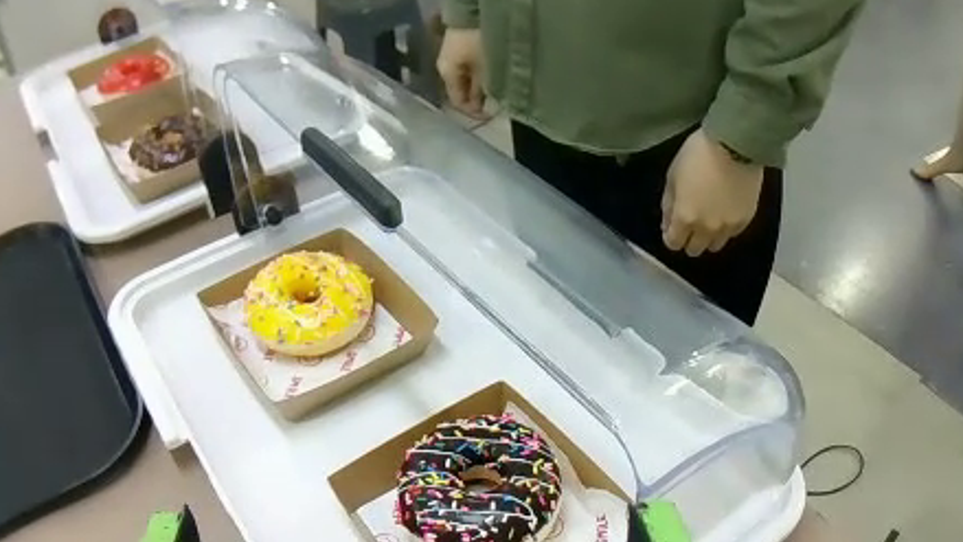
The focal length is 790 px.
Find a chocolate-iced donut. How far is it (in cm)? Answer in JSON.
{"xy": [479, 481], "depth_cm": 43.1}
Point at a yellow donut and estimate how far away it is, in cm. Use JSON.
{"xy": [310, 301], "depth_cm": 57.8}
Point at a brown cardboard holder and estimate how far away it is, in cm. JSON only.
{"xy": [402, 301], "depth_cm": 57.5}
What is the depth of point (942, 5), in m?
3.07
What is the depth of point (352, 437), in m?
0.51
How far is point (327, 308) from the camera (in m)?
0.56
